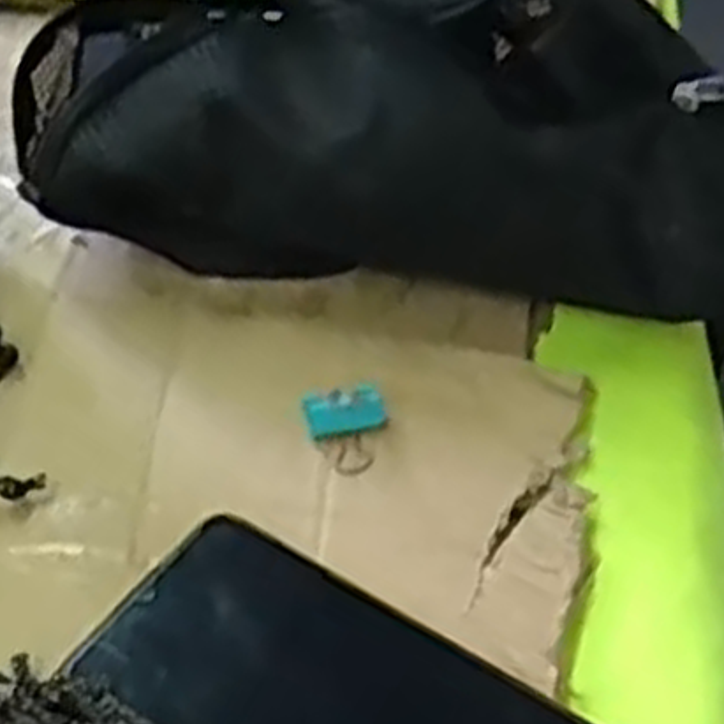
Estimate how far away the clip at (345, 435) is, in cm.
43.3
